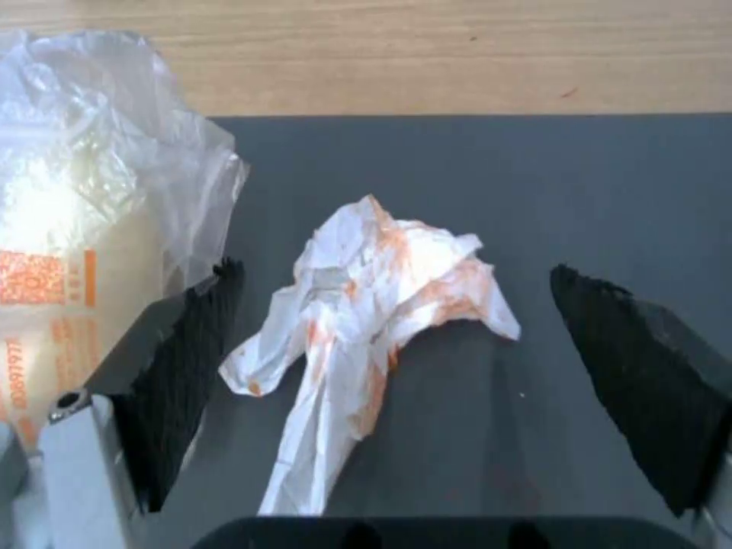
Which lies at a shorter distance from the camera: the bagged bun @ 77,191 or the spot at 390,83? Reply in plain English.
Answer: The bagged bun @ 77,191, by the look of it.
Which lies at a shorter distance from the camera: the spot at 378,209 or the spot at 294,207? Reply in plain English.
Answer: The spot at 378,209, by the look of it.
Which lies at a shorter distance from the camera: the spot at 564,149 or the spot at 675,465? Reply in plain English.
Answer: The spot at 675,465, by the look of it.
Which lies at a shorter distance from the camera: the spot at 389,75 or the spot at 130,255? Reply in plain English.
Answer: The spot at 130,255, by the look of it.
